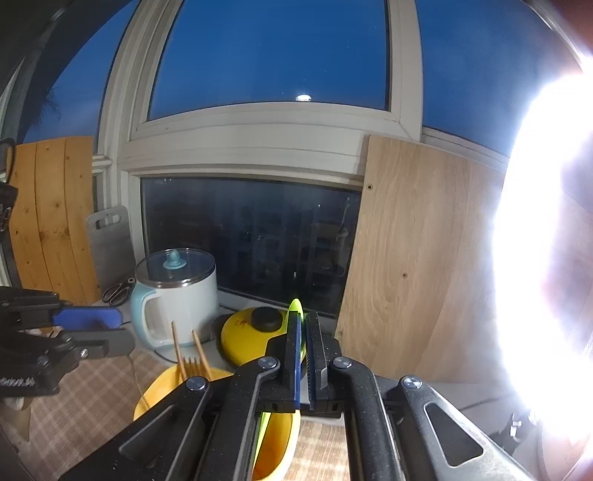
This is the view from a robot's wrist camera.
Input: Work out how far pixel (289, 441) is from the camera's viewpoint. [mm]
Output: 142
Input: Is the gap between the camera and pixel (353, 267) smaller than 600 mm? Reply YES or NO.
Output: YES
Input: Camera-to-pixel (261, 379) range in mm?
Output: 71
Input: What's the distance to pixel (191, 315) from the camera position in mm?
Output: 372
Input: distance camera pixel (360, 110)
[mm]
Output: 310
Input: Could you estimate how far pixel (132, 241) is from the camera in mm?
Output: 561
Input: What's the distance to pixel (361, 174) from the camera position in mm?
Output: 339
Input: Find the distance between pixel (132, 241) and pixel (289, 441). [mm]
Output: 681
